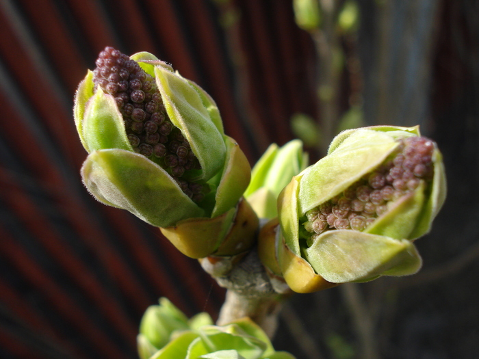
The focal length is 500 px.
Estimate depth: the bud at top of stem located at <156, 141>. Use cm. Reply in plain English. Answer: The bud at top of stem located at <156, 141> is at a depth of 5 cm.
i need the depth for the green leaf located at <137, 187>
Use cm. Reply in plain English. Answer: The green leaf located at <137, 187> lies at roughly 4 cm from the camera.
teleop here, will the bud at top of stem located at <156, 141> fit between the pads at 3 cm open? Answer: yes
